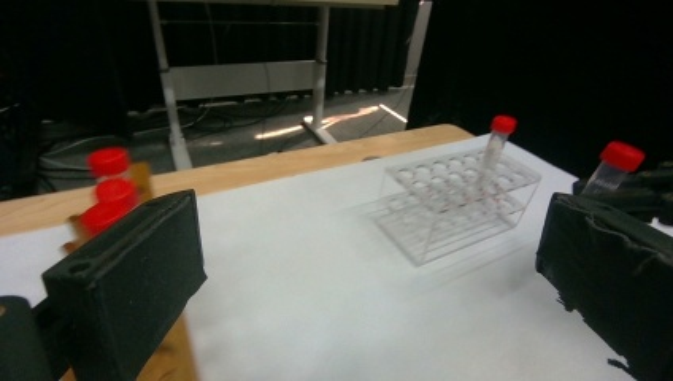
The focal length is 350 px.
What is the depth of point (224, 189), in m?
0.45
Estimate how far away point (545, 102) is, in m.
1.12
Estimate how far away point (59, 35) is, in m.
1.33
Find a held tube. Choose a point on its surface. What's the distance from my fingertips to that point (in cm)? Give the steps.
Where the fingertips would meet: pixel (365, 214), depth ≈ 11.4 cm
Held tube: pixel (611, 169), depth ≈ 22.8 cm
Ahead = object depth − fingertip depth = 22.8 − 11.4 = 11.4 cm
Right of the fingertips ≈ 17.4 cm
Down from the fingertips ≈ -2.2 cm
Distance = √(ahead² + right² + down²) = √(11.4² + 17.4² + (-2.2)²) = 20.9 cm
